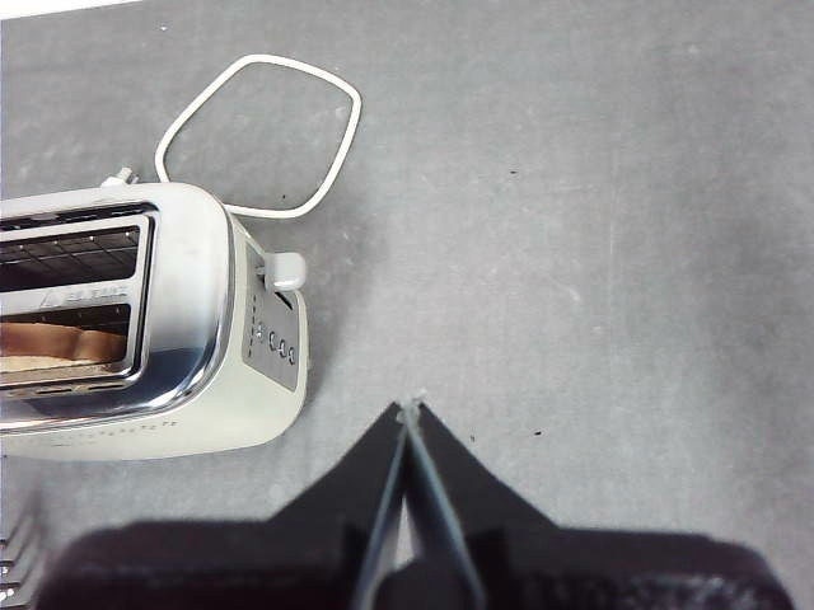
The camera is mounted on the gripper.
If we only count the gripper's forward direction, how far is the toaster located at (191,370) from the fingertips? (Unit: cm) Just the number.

17.5

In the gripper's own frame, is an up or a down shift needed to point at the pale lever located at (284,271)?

down

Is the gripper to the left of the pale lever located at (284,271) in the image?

nope

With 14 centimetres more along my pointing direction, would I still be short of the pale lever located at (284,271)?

yep

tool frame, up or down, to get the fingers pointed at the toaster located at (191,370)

down

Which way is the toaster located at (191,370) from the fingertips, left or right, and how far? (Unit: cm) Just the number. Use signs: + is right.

-12.7

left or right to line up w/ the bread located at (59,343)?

left

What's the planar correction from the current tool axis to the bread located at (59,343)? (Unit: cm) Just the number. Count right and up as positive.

-19.1, -5.9

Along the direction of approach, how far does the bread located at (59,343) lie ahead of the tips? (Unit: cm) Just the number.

16.5

